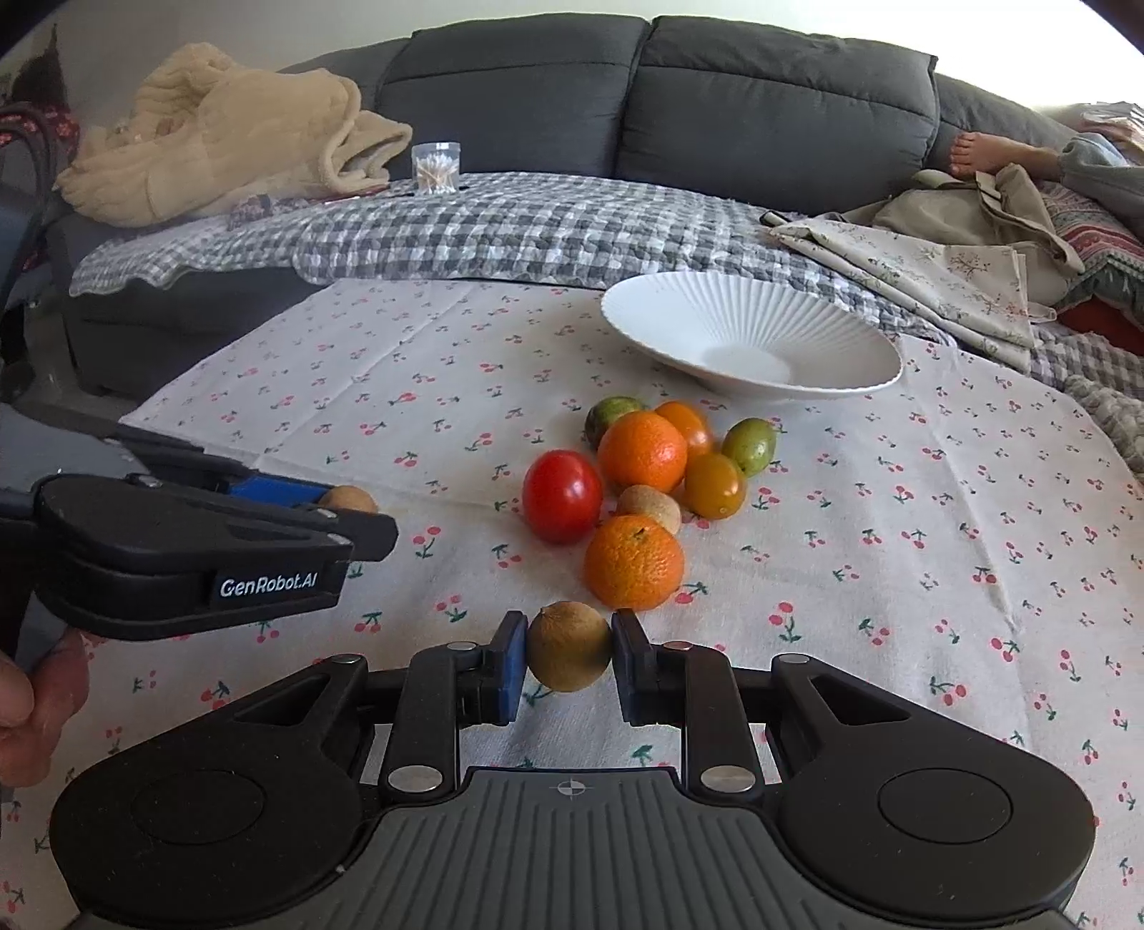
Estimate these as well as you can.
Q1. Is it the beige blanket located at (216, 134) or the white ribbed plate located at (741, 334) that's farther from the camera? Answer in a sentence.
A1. Of the beige blanket located at (216, 134) and the white ribbed plate located at (741, 334), the one with the larger depth is the beige blanket.

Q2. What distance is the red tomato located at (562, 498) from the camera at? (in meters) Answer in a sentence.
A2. Looking through the camera, the red tomato located at (562, 498) is about 0.215m away.

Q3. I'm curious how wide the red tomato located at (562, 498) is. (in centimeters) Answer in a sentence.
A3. The red tomato located at (562, 498) is approximately 3.3cm in width.

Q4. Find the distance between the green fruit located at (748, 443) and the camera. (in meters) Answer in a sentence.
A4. From the viewpoint of this photo, the green fruit located at (748, 443) is 0.258m away.

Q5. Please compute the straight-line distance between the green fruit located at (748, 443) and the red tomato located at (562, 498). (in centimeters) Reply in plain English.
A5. Straight-line distance, the green fruit located at (748, 443) to the red tomato located at (562, 498): 10.6cm.

